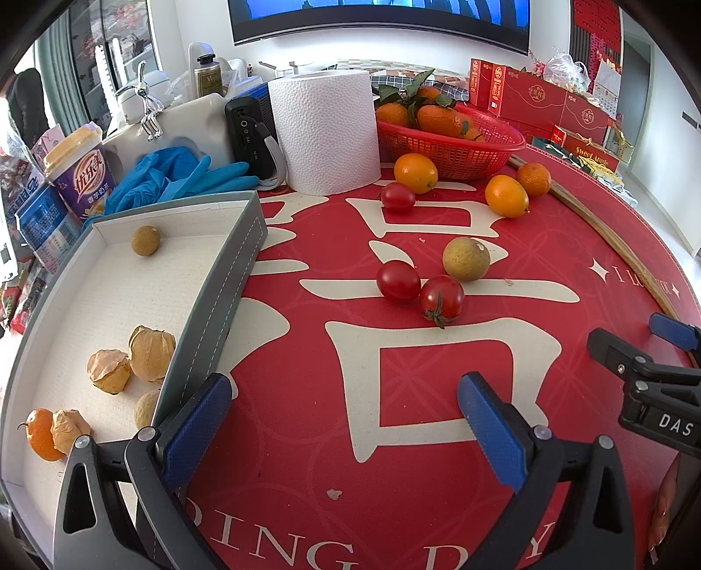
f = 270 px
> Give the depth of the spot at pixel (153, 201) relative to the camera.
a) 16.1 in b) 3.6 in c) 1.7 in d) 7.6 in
d
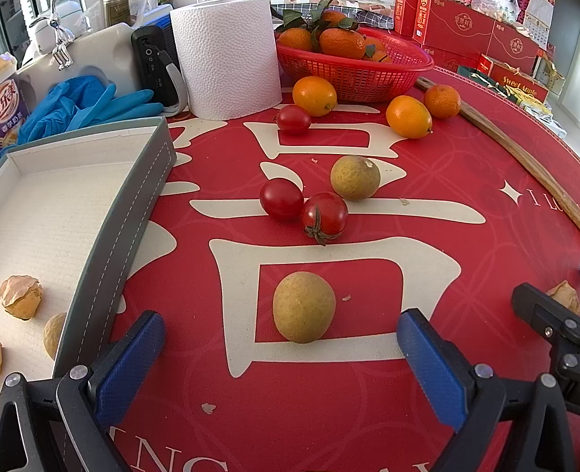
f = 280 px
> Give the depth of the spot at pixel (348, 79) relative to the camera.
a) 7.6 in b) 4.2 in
a
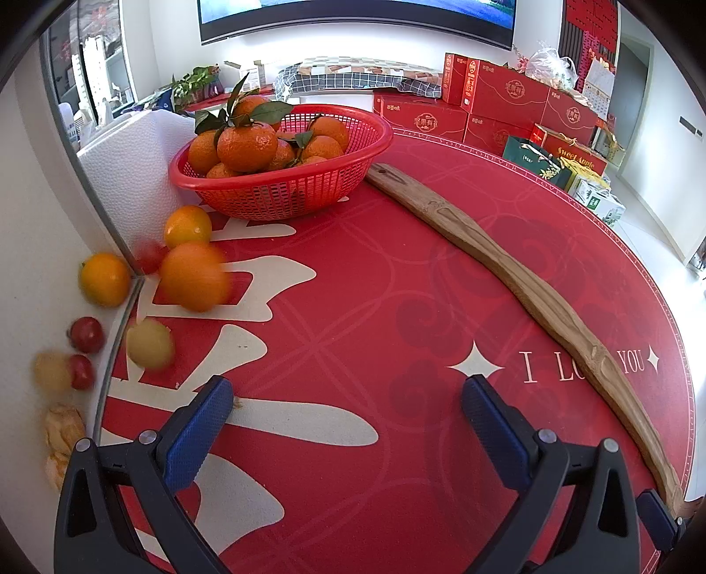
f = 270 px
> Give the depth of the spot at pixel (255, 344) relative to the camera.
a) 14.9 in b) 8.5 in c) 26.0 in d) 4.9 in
d
